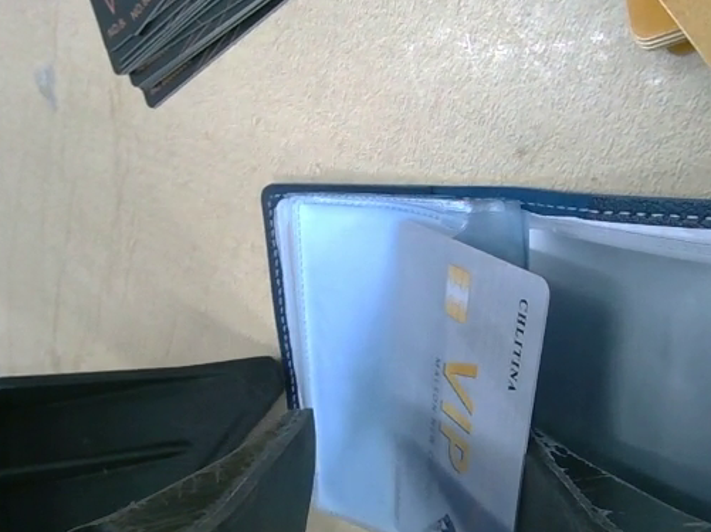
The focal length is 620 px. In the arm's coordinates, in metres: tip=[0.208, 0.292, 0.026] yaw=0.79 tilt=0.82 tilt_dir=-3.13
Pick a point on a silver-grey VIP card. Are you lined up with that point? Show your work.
Silver-grey VIP card: pixel (464, 399)
Going straight down, the gripper lands at: (410, 424)
Error right in the image ≈ 0.021 m
Error up in the image ≈ 0.015 m
Image right, in the arm's axes = (cos(yaw), sin(yaw)) = (cos(0.79), sin(0.79)) = (0.704, 0.710)
Image up, in the arm's axes = (-sin(yaw), cos(yaw)) = (-0.710, 0.704)
Move = error right · image right + error up · image up = 0.021 · (0.704, 0.710) + 0.015 · (-0.710, 0.704) = (0.004, 0.025) m
Goal = tip + move = (0.208, 0.292) + (0.004, 0.025) = (0.212, 0.317) m
Distance to move = √(0.004² + 0.025²) = 0.025 m
Lined up (within 0.02 m)? 0.025 ≥ 0.02, so no
